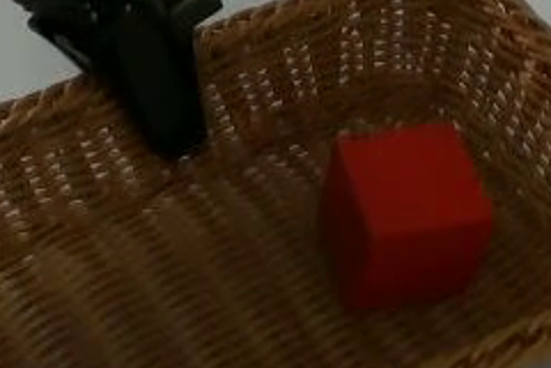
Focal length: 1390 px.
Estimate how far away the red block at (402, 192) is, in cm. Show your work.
True size ≈ 6.8 cm
Endpoints: (394, 131), (418, 302)
Size in the image = √((418 - 394)² + (302 - 131)²) = 173 px
Depth = focal length · true size / size in the image = 1390 · 6.8 / 173 = 54.6 cm
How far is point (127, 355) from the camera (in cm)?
53.1
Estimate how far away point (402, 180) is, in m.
0.519
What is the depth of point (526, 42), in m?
0.576
